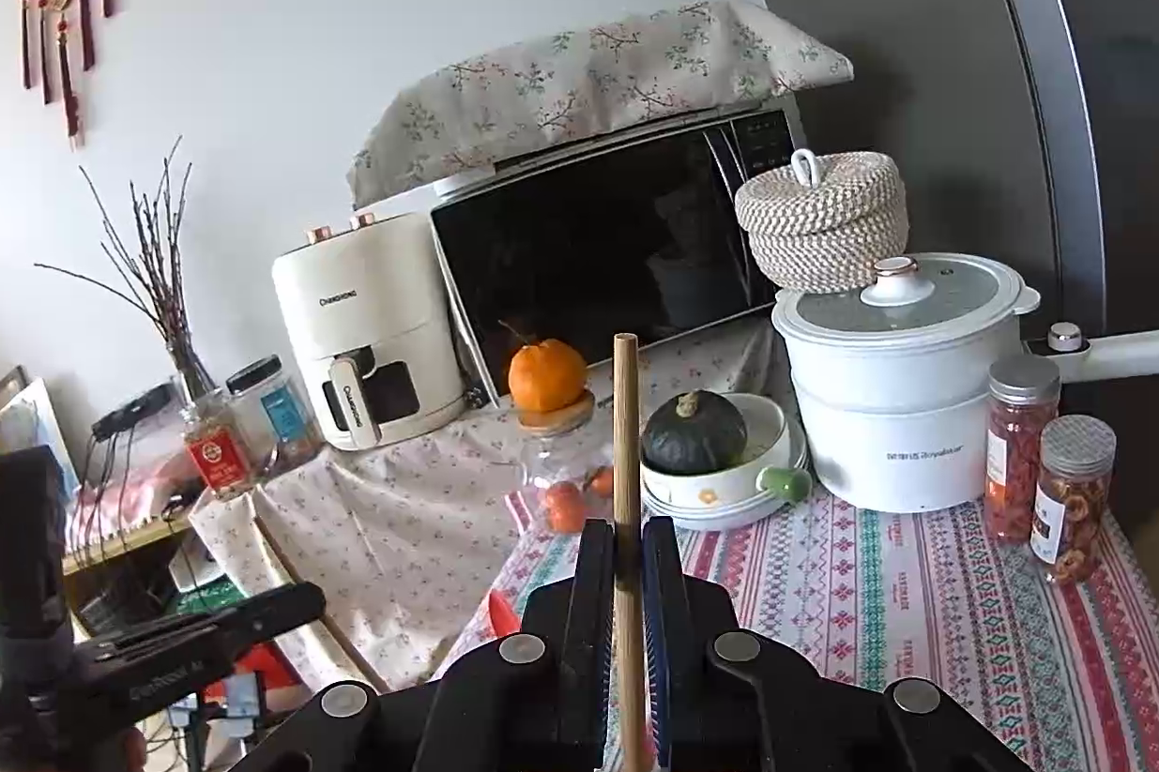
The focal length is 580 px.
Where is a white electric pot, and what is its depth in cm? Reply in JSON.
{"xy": [890, 365], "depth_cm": 39.7}
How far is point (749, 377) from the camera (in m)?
0.768
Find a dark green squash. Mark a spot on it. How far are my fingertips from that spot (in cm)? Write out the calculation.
Where the fingertips would meet: at (635, 546), depth ~ 12.9 cm
Dark green squash: at (697, 432), depth ~ 52.4 cm
Forward = object depth - fingertip depth = 52.4 - 12.9 = 39.5 cm
Right of the fingertips ~ 6.0 cm
Down from the fingertips ~ 0.5 cm
Distance = sqrt(forward**2 + right**2 + down**2) = sqrt(39.5**2 + 6.0**2 + 0.5**2) = 40.0 cm
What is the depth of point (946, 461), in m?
0.416
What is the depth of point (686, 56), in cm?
57.8
